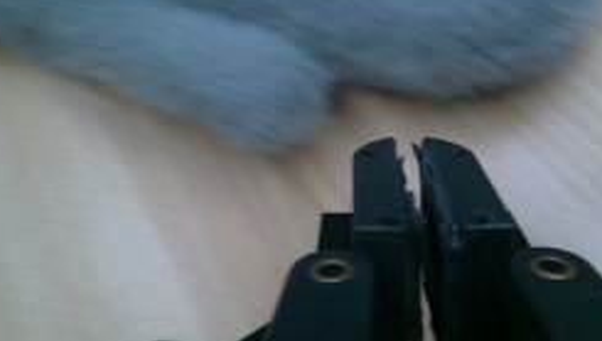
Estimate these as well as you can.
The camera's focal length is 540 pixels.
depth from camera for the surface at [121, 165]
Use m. Maybe 0.155 metres.
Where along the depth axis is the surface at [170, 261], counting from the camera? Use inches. 5.5 inches from the camera.
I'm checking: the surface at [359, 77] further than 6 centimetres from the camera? Yes
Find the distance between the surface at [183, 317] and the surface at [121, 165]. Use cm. roughly 4.8 centimetres
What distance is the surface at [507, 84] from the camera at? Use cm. About 14.1 centimetres from the camera.
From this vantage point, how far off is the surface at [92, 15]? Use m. The surface at [92, 15] sits about 0.153 metres away.
